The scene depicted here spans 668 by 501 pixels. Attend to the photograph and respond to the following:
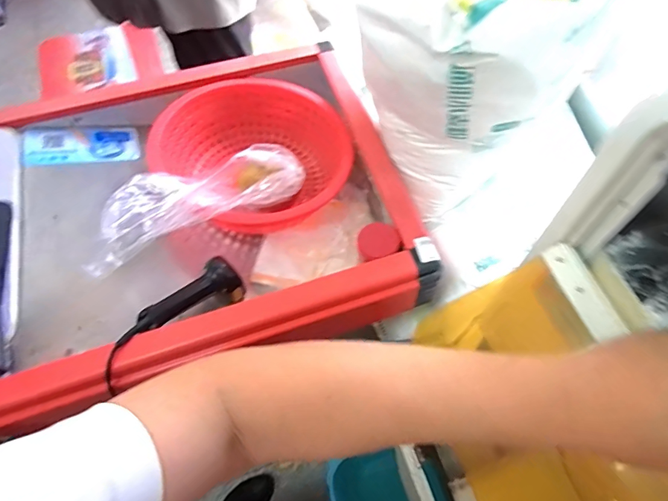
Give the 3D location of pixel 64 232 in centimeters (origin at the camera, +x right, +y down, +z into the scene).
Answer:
(-42.3, -2.8, 73.6)

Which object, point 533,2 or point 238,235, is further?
point 238,235

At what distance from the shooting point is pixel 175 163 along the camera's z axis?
2.645ft

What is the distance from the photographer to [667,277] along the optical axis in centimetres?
31.5

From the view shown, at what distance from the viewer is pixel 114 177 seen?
0.79m

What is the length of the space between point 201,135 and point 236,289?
1.147ft

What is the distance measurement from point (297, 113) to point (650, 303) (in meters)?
0.77

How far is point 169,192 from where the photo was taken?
2.208 feet

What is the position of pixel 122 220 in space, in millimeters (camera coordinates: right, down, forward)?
(-279, -41, 614)

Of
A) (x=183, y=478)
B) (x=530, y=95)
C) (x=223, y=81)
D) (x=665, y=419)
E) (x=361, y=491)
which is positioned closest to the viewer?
(x=665, y=419)

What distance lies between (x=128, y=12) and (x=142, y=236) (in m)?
0.64

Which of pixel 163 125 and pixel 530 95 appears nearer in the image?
pixel 530 95

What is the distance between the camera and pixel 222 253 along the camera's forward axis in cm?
81.3

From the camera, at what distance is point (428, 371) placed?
24.8 cm

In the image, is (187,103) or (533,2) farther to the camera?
(187,103)

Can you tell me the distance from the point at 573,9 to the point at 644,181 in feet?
0.96

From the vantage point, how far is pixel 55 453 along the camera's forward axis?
0.23 m

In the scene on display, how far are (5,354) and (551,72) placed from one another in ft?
2.55

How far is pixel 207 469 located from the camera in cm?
26.1

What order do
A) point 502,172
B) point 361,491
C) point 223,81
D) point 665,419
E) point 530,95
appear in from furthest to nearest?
point 361,491
point 223,81
point 502,172
point 530,95
point 665,419

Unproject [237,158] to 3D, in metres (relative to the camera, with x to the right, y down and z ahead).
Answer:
(-0.145, -0.140, 0.684)

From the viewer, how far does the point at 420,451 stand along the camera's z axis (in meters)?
0.60

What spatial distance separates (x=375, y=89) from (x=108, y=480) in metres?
0.57
